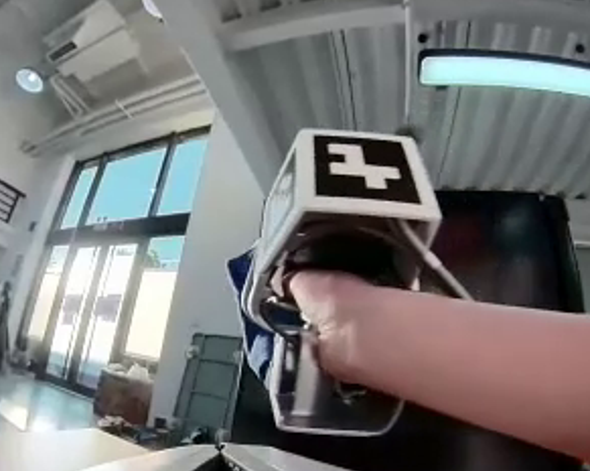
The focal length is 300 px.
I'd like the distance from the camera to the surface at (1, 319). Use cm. approximately 366.6 centimetres
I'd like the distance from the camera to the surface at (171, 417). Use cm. approximately 256.4 centimetres
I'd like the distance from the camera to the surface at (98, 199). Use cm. approximately 485.8 centimetres
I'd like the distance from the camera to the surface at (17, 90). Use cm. approximately 442.5 centimetres
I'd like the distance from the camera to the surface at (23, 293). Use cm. approximately 408.0 centimetres
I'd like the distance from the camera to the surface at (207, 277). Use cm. approximately 326.9 centimetres
